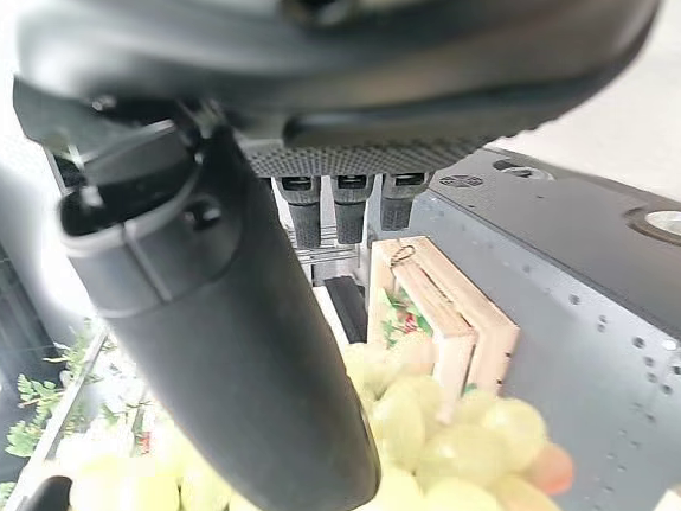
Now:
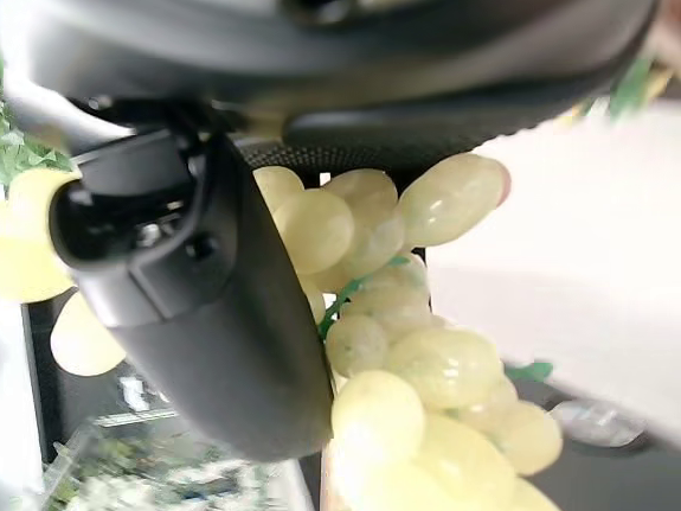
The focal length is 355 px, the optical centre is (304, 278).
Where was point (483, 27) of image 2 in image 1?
on the gripper
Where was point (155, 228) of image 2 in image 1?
moved
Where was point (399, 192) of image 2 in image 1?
moved
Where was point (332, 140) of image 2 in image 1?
on the gripper
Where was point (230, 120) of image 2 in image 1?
on the gripper
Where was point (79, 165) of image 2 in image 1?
on the gripper
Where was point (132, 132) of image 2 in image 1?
moved
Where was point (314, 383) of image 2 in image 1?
on the gripper
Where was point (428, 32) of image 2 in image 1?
on the gripper
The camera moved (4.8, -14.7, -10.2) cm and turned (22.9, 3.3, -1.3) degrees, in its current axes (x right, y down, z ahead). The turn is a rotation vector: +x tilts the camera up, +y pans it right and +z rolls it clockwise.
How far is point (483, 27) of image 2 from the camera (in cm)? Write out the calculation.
Match in image 1: it moves with the camera, so can't triangulate
Depth ≈ 4.2 cm
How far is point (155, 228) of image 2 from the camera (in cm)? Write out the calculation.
Match in image 1: it moved, so can't triangulate
Depth ≈ 5.2 cm
